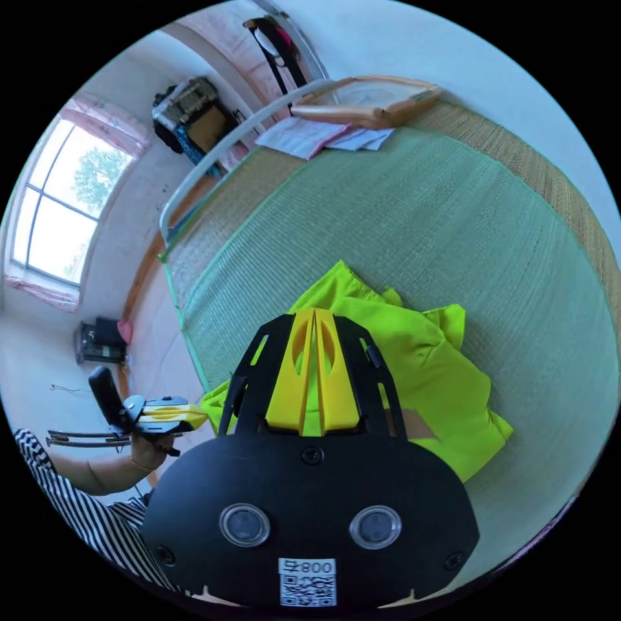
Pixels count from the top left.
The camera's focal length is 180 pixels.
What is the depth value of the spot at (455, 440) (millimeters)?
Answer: 226 millimeters
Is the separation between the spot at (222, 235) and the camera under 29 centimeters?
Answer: No
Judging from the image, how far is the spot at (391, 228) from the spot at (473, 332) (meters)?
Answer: 0.279 meters
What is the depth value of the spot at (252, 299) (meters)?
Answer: 0.450 meters
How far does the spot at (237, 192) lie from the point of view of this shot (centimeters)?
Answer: 60.3 centimeters
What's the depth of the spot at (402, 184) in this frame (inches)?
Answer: 14.5 inches
